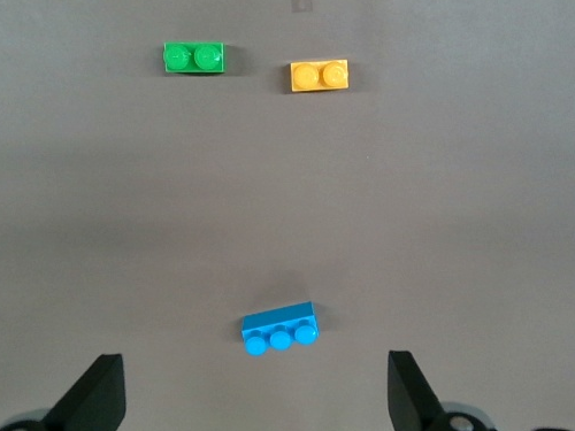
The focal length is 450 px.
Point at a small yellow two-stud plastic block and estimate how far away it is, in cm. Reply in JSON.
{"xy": [309, 75], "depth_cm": 48.3}
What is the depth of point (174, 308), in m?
0.59
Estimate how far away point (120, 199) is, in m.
0.55
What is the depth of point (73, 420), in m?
0.11
